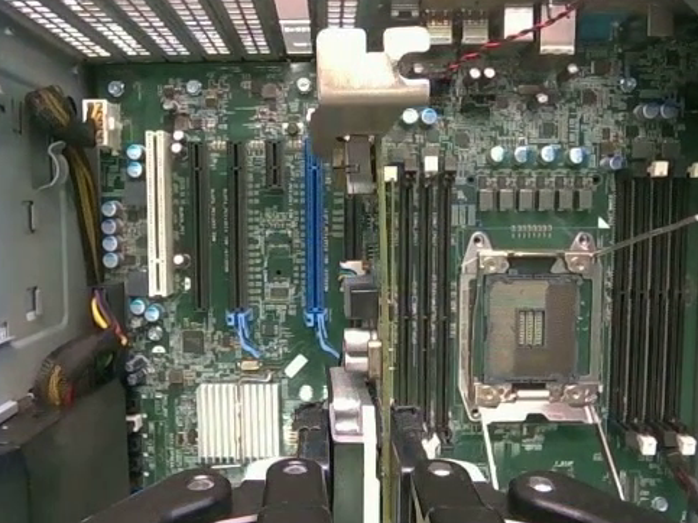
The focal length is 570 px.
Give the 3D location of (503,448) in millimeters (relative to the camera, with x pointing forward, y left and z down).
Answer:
(315, -84, 102)

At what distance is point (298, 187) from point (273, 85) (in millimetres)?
55

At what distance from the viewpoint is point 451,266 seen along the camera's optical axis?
12.04 inches

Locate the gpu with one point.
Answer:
[351,376]

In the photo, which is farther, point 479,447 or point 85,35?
point 479,447

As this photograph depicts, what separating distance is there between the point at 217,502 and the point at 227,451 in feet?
0.722

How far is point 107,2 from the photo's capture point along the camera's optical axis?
0.211 metres

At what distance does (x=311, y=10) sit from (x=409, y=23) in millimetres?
73

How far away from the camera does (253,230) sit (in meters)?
0.301

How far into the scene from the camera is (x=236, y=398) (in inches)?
11.91

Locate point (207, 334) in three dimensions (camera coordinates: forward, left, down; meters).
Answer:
(0.305, 0.077, 0.039)

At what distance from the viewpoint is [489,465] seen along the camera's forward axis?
1.024 feet

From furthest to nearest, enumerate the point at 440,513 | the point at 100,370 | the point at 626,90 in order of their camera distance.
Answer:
the point at 626,90 > the point at 100,370 > the point at 440,513

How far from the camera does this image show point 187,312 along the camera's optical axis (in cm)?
30.3

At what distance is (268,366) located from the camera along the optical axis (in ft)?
1.006

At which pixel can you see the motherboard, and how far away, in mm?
[263,263], 303 mm

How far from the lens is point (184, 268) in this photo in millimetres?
299

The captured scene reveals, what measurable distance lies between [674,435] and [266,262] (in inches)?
9.06

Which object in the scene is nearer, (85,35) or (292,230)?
(85,35)
